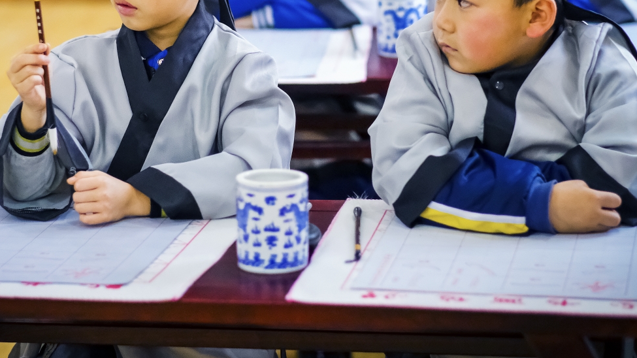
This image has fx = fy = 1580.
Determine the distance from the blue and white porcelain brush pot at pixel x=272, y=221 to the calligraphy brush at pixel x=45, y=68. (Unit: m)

0.39 metres.

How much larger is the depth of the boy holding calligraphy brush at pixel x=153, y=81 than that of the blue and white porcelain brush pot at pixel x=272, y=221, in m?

0.32 metres.

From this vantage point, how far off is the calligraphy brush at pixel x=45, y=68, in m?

1.93 metres.

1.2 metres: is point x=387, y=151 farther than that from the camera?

Yes.

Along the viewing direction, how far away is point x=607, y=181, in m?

1.85 metres.

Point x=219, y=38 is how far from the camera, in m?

2.09 metres.

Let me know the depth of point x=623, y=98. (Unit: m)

1.93 metres.

